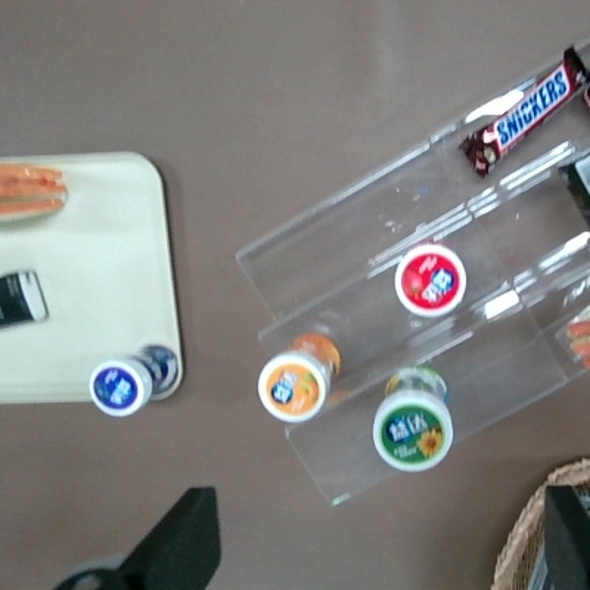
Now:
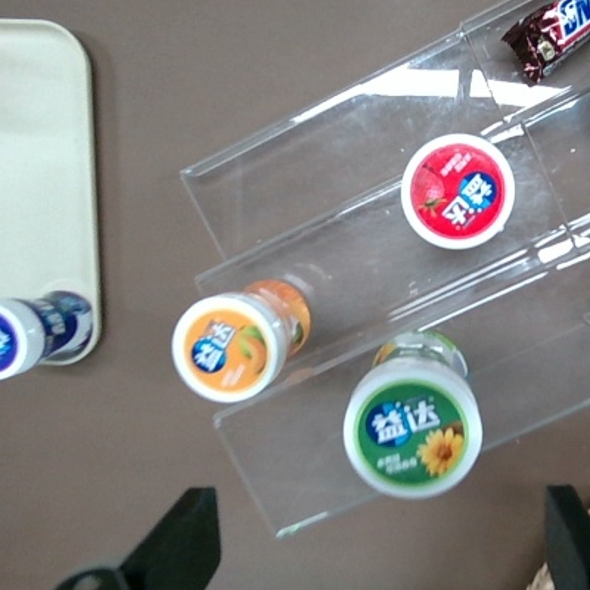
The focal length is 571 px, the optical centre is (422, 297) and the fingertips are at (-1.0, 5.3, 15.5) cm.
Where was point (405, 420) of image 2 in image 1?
[408, 427]
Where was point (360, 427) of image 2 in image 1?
[382, 432]
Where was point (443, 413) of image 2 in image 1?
[429, 421]
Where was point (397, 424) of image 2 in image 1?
[403, 429]
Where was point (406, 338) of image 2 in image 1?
[405, 373]
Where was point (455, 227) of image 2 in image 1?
[430, 303]
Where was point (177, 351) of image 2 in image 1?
[262, 391]
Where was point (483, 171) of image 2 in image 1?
[444, 267]
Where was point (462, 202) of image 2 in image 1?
[433, 288]
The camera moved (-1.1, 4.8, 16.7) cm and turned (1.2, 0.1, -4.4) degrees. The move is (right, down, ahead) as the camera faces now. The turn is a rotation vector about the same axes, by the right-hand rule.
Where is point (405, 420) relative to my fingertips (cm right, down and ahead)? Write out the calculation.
In image 1: (408, 427)
Lens distortion: small
Corrected for the turn = (408, 427) rotated by (-1.2, -0.1, 4.4) degrees = (396, 438)
Disparity in y = 438 - 420 = 18 px
Pixels from centre = 438 - 297 = 141 px
Depth = (focal length × move down - pixels from centre × move ahead) / disparity = (571 × 4.8 - 141 × 16.7) / 18 = (2740.8 - 2354.7) / 18 = 386.1 / 18 = 21.5 cm
Right of the camera = (x - centre x) × depth / focal length = (405 - 422) × 21.5 / 571 = -0.6 cm
Down from the camera = (y - centre y) × depth / focal length = (420 - 297) × 21.5 / 571 = 4.6 cm
From the fingertips = (right, down, depth) - fingertips = (-0.6, 4.6, 21.5) - (-1.0, 5.3, 15.5) = (0.4, -0.7, 6.0) cm
Would closing now pinch that exact spot? no
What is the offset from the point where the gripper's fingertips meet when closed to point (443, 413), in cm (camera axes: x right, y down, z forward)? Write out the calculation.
In image 1: (429, 421)
Lens distortion: small
Corrected for the turn = (429, 421) rotated by (-1.2, -0.1, 4.4) degrees = (418, 434)
Disparity in x = 418 - 443 = -25 px
Pixels from centre = 418 - 422 = -4 px
Depth = (focal length × move right - pixels from centre × move ahead) / disparity = (571 × (-1.1) - (-4) × 16.7) / (-25) = (-628.1 - (-66.8)) / (-25) = -561.3 / (-25) = 22.5 cm
Right of the camera = (x - centre x) × depth / focal length = (443 - 422) × 22.5 / 571 = 0.8 cm
Down from the camera = (y - centre y) × depth / focal length = (413 - 297) × 22.5 / 571 = 4.6 cm
From the fingertips = (right, down, depth) - fingertips = (0.8, 4.6, 22.5) - (-1.0, 5.3, 15.5) = (1.8, -0.7, 7.0) cm
Would closing now pinch that exact spot? no
